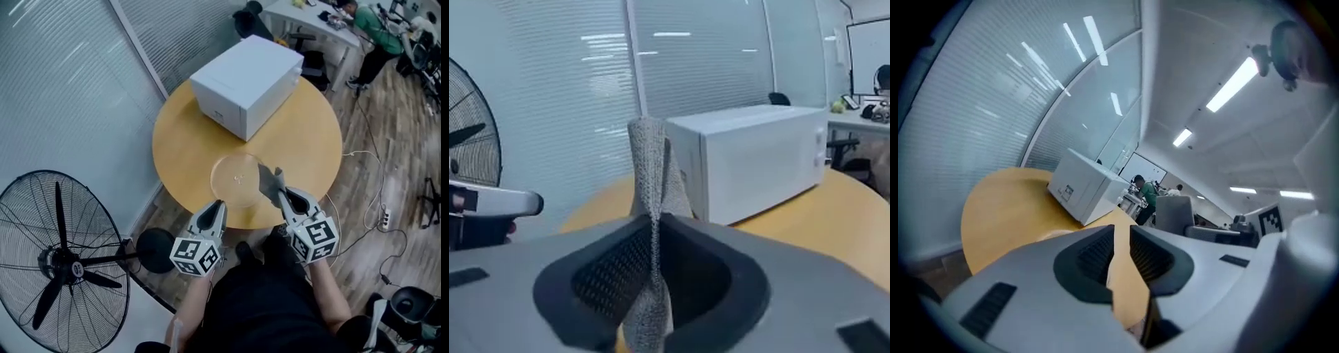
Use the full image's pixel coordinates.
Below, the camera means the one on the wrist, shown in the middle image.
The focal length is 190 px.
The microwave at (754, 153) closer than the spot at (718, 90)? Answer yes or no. Yes
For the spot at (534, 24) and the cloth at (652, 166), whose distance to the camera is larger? spot at (534, 24)
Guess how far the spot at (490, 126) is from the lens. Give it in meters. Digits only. 0.525
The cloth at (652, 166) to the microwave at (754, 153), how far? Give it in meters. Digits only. 0.375
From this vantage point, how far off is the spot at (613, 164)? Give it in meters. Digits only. 0.955
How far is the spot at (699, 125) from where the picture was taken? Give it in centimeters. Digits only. 45.5
